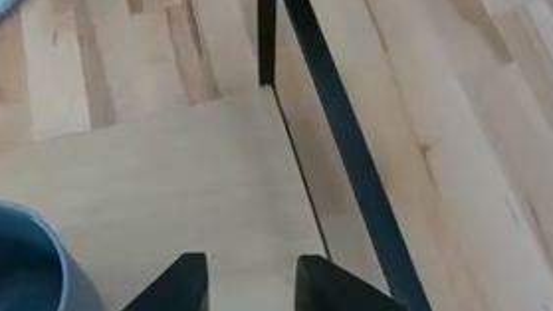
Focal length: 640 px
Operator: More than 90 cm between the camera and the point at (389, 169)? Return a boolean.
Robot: False
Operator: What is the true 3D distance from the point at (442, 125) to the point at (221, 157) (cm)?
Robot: 16.3 cm.
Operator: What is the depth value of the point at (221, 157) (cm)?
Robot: 39.9 cm.
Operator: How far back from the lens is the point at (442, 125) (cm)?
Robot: 46.3 cm.
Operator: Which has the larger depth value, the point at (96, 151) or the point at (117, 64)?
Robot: The point at (117, 64).
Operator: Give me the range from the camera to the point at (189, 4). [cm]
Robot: 51.2 cm.
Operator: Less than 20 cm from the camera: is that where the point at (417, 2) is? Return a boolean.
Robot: False
